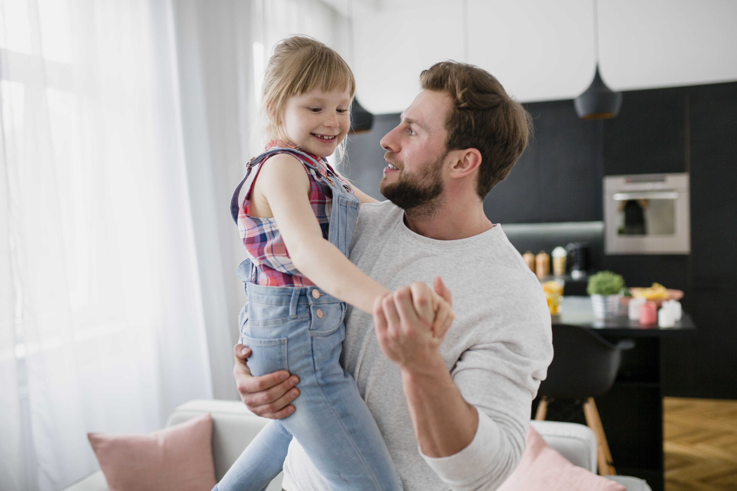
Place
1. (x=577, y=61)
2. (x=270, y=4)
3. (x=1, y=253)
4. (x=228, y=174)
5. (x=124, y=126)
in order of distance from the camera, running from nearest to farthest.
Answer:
(x=1, y=253) < (x=124, y=126) < (x=228, y=174) < (x=270, y=4) < (x=577, y=61)

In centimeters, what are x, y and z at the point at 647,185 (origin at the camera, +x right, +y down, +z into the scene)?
(234, -51, 473)

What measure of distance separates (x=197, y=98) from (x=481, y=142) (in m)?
2.55

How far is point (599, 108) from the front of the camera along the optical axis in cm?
311

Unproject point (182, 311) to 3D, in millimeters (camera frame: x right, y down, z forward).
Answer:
(-1072, 381, 3239)

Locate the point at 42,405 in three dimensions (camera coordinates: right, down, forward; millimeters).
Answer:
(-1377, 678, 2376)

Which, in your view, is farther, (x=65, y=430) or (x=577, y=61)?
(x=577, y=61)

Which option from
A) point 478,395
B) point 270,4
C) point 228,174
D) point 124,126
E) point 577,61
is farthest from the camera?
point 577,61

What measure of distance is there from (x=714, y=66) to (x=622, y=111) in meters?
1.10

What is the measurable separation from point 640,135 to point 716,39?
1.28m

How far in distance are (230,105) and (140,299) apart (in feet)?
4.58

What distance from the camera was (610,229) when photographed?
4853 millimetres

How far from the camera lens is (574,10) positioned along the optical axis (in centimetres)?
540

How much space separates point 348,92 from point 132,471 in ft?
5.79

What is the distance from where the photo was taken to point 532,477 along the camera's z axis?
6.51ft

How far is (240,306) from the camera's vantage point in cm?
376

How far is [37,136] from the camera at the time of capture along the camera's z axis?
2.32 m

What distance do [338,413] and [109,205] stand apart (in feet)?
6.90

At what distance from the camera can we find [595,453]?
216 cm

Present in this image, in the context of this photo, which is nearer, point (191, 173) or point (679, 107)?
point (191, 173)

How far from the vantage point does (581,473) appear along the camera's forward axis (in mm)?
1959

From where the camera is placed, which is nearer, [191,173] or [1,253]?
[1,253]

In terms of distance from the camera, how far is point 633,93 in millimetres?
4735
